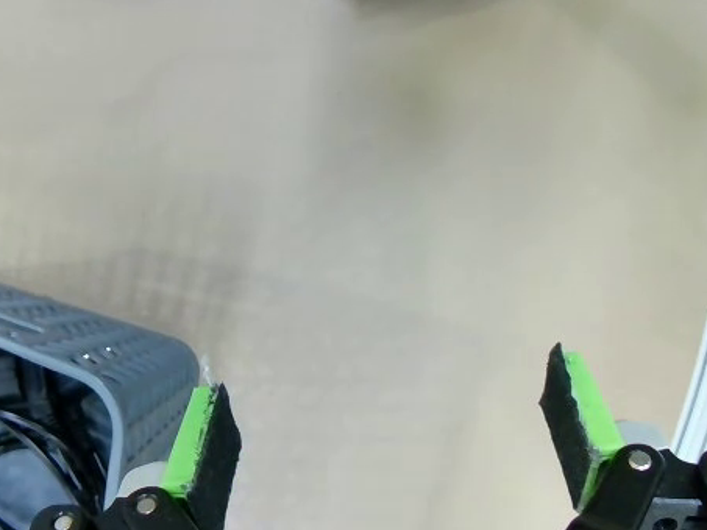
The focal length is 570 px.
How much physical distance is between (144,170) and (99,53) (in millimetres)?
87

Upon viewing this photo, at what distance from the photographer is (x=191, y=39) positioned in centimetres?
31.5

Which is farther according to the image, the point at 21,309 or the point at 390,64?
the point at 390,64

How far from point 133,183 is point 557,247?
0.252m

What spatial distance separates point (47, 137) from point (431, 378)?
28.2 centimetres

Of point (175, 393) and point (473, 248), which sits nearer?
point (175, 393)

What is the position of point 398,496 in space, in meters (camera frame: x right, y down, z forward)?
(0.029, 0.139, 0.320)

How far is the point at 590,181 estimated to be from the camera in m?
0.309

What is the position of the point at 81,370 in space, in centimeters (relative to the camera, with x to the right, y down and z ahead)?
(-10.2, 4.1, 19.6)

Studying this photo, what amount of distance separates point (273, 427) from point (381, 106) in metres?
0.196

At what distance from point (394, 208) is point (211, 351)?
134 mm

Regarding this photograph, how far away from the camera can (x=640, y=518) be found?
78 mm

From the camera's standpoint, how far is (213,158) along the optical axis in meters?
0.317

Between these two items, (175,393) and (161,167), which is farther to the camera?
(161,167)

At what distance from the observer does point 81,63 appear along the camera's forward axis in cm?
31.9

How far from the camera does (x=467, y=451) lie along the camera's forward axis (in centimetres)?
31.8

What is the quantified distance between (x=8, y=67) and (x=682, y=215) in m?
0.450

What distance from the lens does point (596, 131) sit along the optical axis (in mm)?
307

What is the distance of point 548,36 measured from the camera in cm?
30.6

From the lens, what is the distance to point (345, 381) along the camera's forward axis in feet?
1.047

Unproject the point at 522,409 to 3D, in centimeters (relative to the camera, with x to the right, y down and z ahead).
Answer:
(9.9, 8.4, 31.5)
